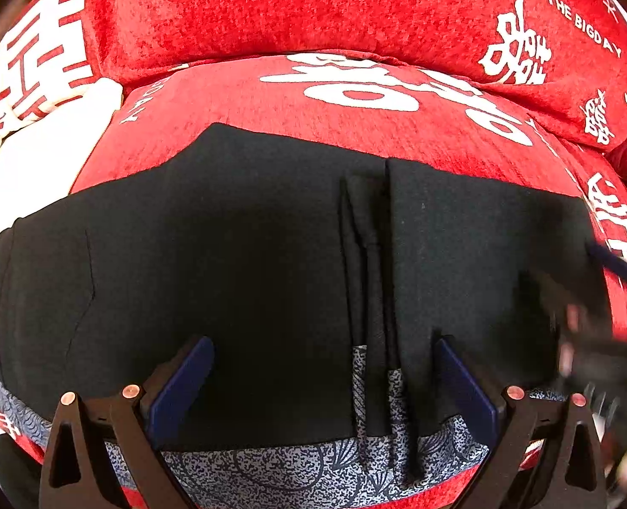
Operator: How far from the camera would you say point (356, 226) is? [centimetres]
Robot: I'd estimate 12.3 cm.
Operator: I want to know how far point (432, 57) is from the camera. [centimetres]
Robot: Depth: 28.6 cm.
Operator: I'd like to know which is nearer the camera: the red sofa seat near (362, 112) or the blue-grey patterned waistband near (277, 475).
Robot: The blue-grey patterned waistband sits closer.
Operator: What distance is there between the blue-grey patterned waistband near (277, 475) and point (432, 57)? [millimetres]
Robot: ~490 mm
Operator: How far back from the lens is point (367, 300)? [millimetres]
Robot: It's roughly 112 mm from the lens.
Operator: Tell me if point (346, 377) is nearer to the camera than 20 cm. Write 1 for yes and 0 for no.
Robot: 1
